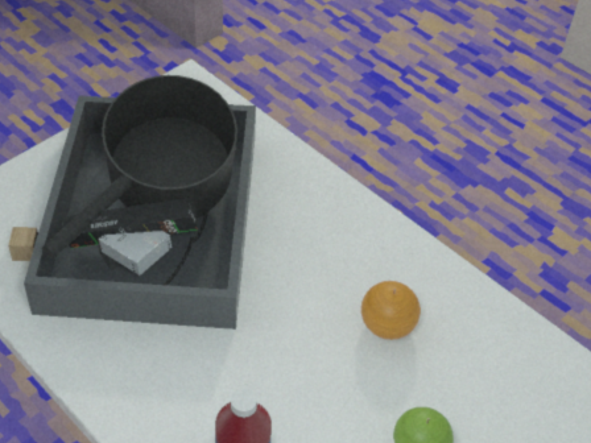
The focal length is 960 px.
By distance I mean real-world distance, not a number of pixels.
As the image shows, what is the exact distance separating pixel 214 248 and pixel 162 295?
0.557 feet

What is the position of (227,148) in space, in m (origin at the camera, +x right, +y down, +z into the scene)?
(-0.108, -0.116, 1.517)

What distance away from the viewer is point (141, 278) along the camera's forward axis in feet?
4.711

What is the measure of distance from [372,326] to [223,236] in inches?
11.41

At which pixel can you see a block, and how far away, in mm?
[23, 243], 1425 mm

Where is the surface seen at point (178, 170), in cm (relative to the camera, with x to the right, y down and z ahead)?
(-18.4, -8.0, 150.7)

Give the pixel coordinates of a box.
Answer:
(136,248)

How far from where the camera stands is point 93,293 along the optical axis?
1339 millimetres

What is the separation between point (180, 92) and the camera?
149.0 cm

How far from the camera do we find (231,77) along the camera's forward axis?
8.831 feet

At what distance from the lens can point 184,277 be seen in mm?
1442

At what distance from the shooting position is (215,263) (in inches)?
57.62

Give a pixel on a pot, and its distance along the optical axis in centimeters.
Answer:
[161, 149], 152.1 centimeters

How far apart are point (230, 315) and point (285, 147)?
1.277 feet

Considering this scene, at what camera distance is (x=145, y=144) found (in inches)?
59.93

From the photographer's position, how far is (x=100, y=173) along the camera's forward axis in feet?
5.169
